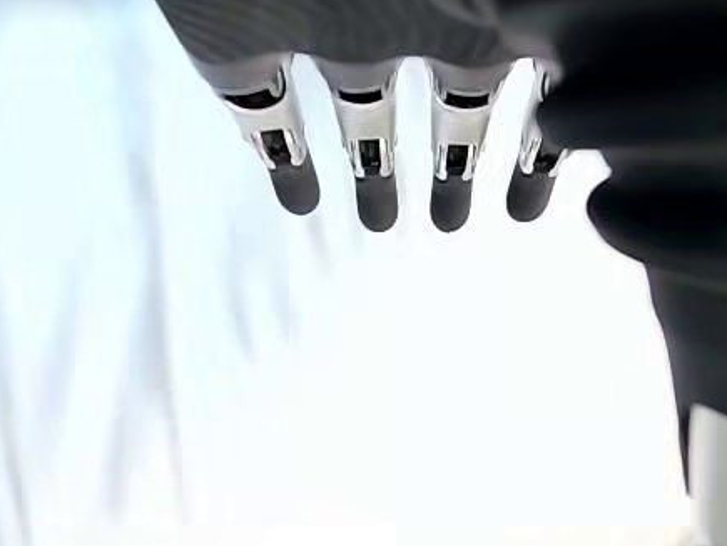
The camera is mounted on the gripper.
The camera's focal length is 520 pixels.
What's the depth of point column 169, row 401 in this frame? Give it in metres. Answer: 0.342 metres
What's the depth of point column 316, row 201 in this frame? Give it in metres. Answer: 0.173 metres
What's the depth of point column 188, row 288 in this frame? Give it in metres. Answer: 0.371 metres
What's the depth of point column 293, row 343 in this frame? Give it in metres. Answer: 0.345 metres
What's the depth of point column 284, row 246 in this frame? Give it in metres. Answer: 0.373 metres
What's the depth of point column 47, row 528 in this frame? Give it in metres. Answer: 0.324 metres
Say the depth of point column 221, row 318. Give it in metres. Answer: 0.359 metres
